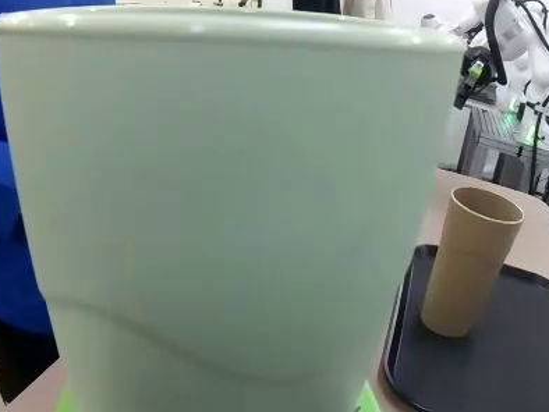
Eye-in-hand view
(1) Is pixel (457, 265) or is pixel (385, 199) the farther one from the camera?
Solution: pixel (457, 265)
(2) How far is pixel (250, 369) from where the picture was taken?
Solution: about 7.2 cm
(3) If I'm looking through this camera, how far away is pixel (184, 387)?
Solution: about 7.3 cm
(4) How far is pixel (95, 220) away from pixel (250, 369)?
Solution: about 3.2 cm
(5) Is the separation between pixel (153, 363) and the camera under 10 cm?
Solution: yes
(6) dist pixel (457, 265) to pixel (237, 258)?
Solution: about 49.2 cm
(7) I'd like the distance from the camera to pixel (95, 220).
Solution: about 6.2 cm
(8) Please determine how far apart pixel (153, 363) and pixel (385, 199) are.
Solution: about 4.1 cm
